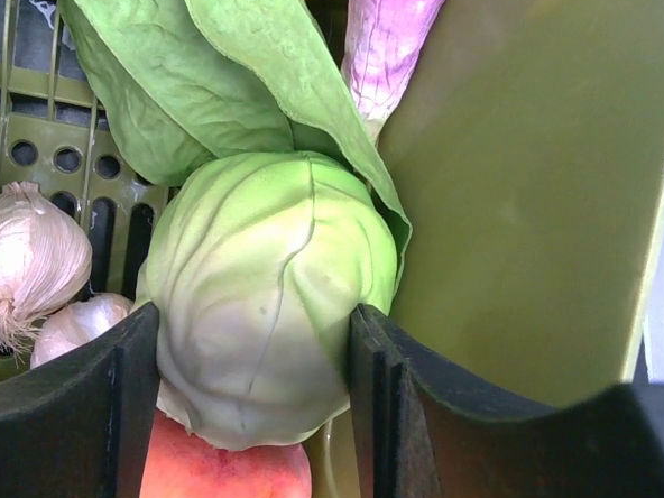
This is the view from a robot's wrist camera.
Input: How far is the point at (292, 296) from where the picture was taken, in mm?
Output: 124
Input: What's the distance between the point at (74, 113) and the point at (146, 236), in mm?
Output: 56
Input: How far from the point at (178, 218) is the point at (292, 296), in mm?
Output: 43
